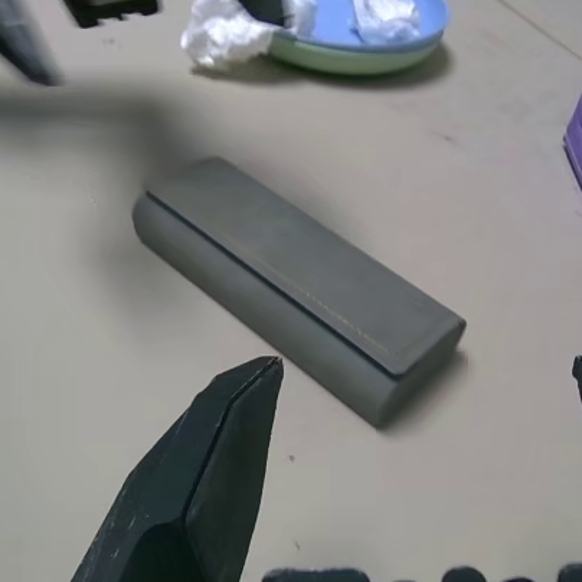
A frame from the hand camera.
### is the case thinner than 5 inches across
Yes

